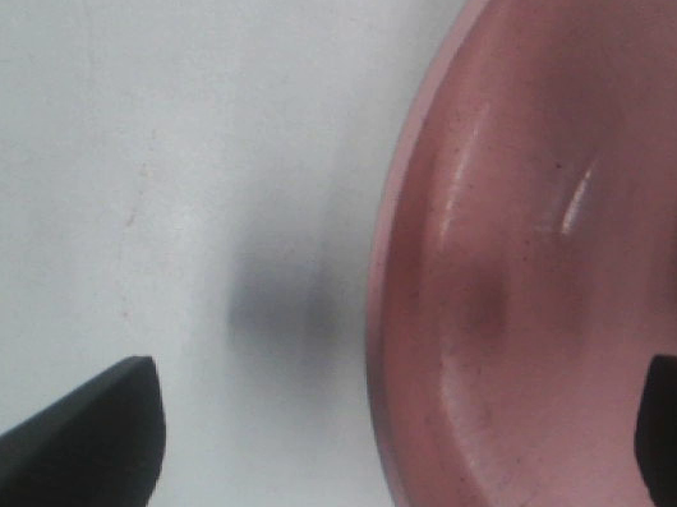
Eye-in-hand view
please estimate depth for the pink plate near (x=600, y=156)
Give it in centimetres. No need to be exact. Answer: 14
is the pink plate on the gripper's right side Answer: yes
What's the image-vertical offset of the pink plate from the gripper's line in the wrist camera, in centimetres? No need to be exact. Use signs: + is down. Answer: -4
